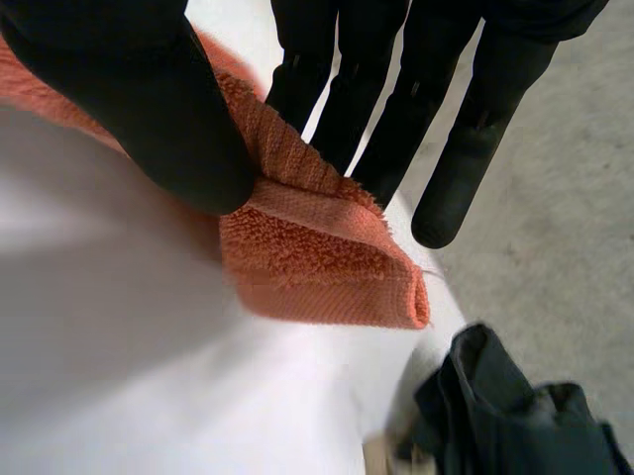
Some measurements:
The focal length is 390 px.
Prompt: What's the camera depth reading for point (491, 399)?
Response: Close to 26.2 cm.

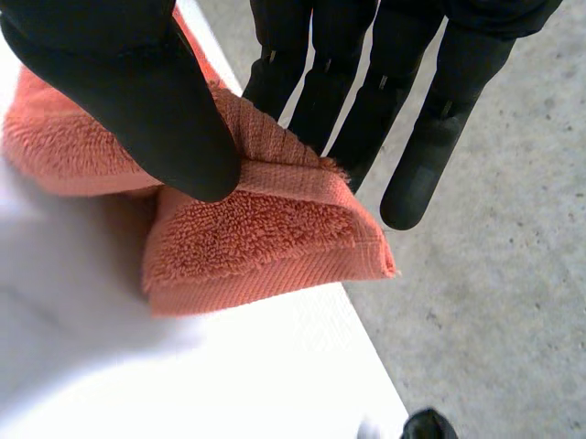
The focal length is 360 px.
Prompt: What's the camera depth reading for point (571, 121)?
Response: Close to 50.9 cm.

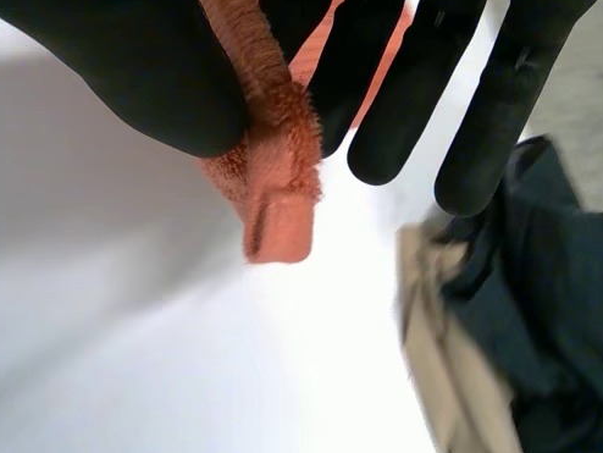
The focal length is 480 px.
Prompt: What's the camera depth reading for point (89, 210)?
Response: Close to 18.9 cm.

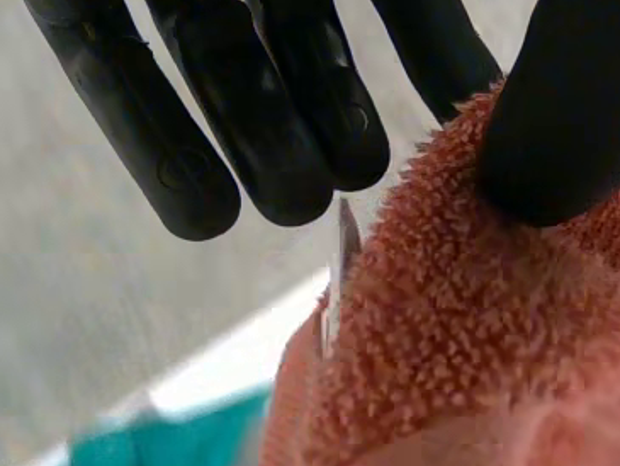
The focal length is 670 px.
Prompt: What's the camera depth reading for point (162, 271)?
Response: Close to 68.3 cm.

